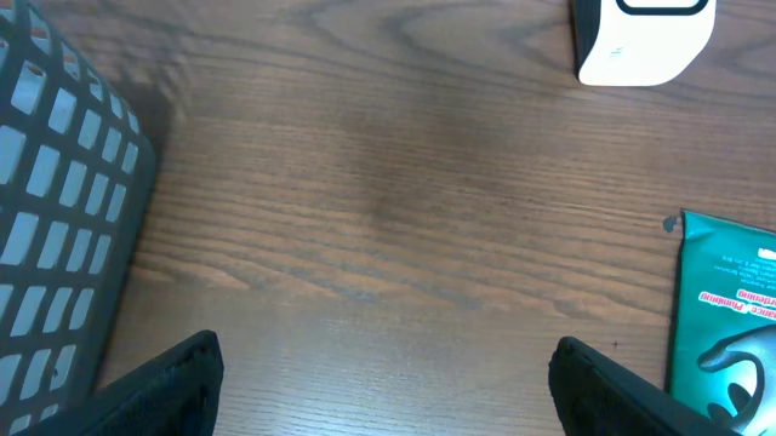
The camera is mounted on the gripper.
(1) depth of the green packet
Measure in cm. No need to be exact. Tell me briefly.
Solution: That's 29 cm.
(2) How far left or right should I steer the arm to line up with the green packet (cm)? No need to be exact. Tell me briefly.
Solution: 24 cm to the right to line up with the green packet.
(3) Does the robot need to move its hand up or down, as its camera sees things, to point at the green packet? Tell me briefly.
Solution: Needs to go down.
